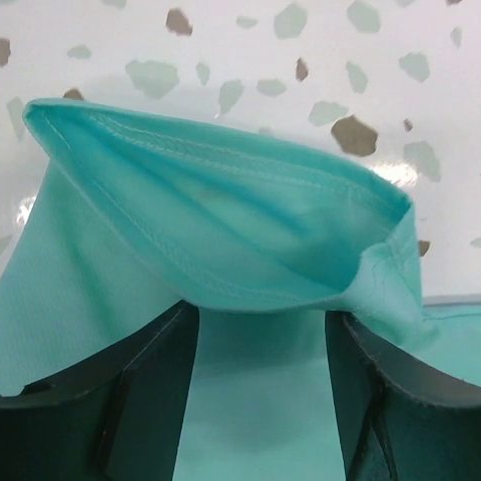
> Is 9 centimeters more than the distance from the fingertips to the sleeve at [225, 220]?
Yes.
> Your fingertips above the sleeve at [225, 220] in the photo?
No.
